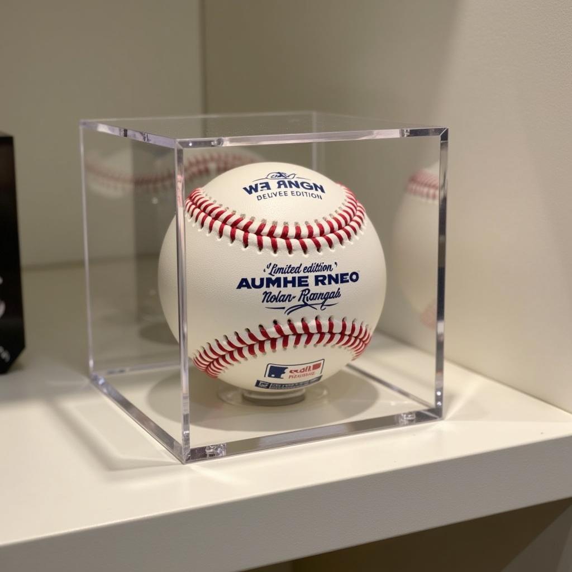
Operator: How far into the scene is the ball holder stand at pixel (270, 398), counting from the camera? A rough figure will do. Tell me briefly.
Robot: Roughly 44 centimetres.
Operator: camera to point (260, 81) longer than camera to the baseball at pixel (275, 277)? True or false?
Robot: True.
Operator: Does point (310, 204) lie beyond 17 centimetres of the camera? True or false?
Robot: True.
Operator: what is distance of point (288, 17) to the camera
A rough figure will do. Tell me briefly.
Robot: Looks like 59 centimetres.
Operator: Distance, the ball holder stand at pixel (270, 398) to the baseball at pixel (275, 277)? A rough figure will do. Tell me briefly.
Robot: About 6 centimetres, straight-line.
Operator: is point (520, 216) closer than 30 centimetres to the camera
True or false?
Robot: False.
